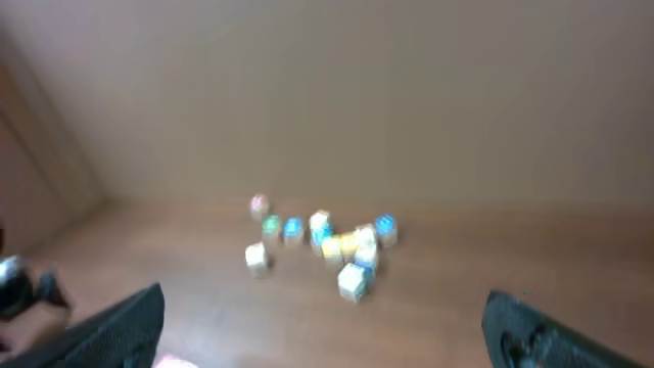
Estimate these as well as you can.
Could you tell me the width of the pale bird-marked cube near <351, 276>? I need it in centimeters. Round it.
Approx. 4 centimeters.
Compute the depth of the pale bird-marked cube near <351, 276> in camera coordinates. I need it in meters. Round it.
Approx. 0.50 meters.
